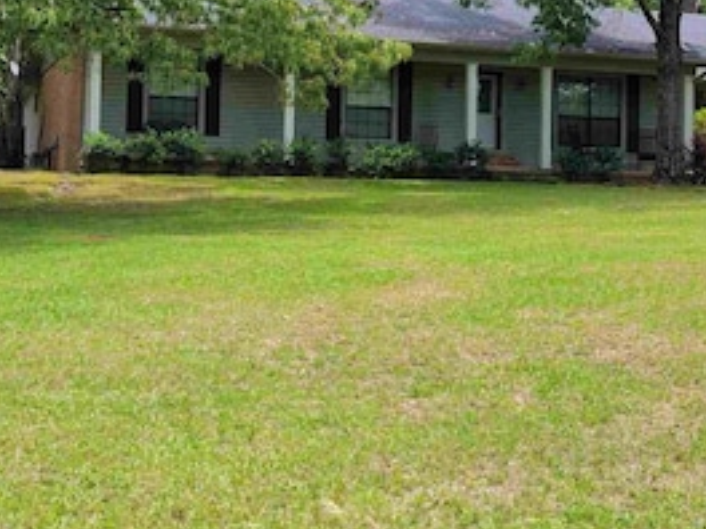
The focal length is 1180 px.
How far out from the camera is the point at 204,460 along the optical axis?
4.48 meters

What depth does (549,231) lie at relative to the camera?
12218 millimetres

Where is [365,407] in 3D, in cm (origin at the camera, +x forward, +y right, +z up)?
(528, 5, -62)

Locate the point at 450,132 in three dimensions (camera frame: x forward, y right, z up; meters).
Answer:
(24.94, 2.04, 2.81)

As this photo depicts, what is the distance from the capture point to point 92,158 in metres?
21.2

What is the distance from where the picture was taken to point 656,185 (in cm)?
2250

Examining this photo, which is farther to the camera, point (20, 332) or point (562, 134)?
point (562, 134)

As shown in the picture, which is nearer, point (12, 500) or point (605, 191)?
point (12, 500)

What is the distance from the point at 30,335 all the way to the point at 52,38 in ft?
28.2

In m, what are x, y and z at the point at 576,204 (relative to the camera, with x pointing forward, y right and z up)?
(16.36, 3.03, 0.84)

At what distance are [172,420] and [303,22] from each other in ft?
39.3

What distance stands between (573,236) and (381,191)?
770cm

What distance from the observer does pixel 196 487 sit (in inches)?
166

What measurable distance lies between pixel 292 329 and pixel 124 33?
29.6 ft

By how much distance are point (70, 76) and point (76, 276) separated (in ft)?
49.0

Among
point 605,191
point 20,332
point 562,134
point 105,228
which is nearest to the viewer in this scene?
point 20,332

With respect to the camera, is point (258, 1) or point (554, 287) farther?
point (258, 1)

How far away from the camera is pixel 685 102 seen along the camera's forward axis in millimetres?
25320

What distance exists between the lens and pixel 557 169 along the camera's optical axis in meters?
24.8

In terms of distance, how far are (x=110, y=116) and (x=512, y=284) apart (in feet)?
50.0

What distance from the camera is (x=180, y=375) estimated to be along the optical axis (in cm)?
571

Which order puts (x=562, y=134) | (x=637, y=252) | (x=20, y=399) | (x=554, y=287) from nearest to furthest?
1. (x=20, y=399)
2. (x=554, y=287)
3. (x=637, y=252)
4. (x=562, y=134)

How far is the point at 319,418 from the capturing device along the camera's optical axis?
200 inches
